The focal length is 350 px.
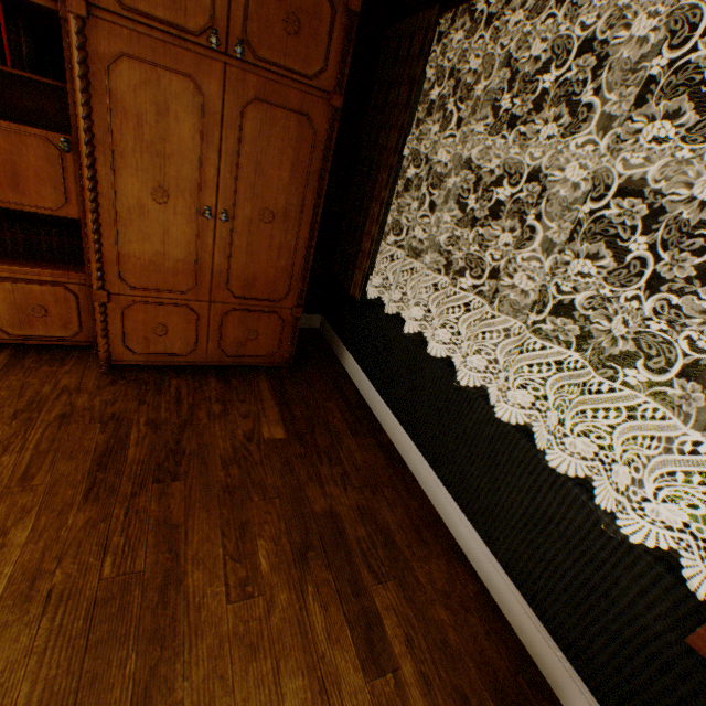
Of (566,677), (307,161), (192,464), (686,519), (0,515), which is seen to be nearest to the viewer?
(566,677)

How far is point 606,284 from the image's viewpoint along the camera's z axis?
1647 centimetres

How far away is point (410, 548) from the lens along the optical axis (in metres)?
1.87

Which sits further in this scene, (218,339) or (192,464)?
(218,339)

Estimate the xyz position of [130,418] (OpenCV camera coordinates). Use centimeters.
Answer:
(-137, 41, 218)

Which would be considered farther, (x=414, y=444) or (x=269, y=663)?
(x=414, y=444)

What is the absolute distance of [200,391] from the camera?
2.57 m

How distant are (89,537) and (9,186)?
2019 millimetres

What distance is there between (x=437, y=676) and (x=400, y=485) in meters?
0.95

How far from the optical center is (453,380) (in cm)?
204

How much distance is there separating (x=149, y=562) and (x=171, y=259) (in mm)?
1729

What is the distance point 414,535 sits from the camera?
1.94 metres

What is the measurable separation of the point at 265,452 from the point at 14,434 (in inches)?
51.9

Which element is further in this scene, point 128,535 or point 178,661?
point 128,535

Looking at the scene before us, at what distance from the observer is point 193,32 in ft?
5.94

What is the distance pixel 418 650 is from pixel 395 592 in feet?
0.75

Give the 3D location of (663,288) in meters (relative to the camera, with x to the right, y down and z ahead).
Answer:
(12.70, -2.64, 14.44)

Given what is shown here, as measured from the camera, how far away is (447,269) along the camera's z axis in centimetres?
1211

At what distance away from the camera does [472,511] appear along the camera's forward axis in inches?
74.4

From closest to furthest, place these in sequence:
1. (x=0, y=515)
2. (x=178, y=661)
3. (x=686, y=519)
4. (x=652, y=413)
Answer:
1. (x=178, y=661)
2. (x=0, y=515)
3. (x=686, y=519)
4. (x=652, y=413)

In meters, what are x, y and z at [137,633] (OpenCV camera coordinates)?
(-0.79, 1.03, 1.29)

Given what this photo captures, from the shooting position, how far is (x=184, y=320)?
2533 mm

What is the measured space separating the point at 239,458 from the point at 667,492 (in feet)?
6.56
